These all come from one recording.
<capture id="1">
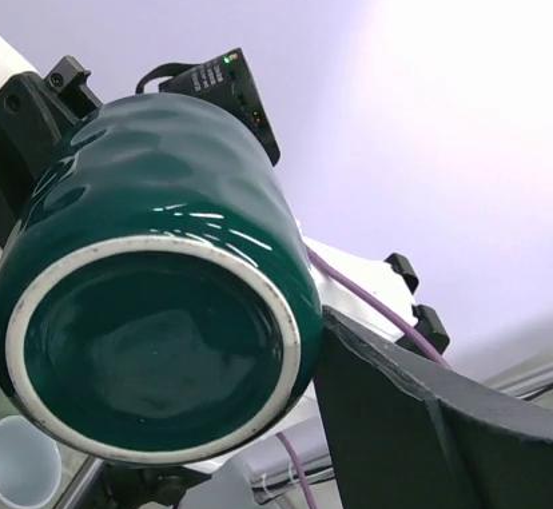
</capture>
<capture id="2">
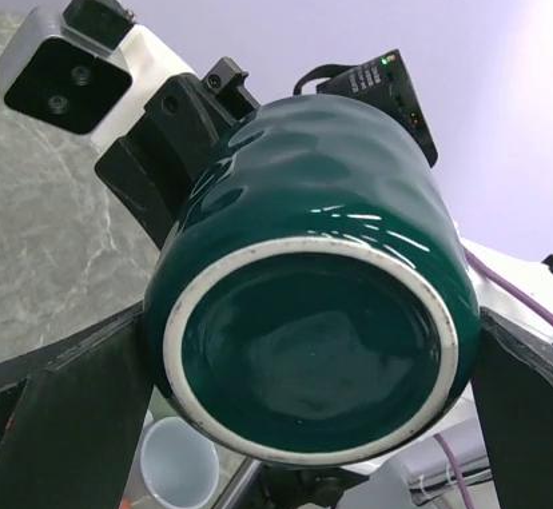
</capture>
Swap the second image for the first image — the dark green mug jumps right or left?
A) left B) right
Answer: A)
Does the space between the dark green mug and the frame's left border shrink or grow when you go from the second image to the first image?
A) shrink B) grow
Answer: A)
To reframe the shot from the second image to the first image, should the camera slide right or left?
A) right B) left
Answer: A)
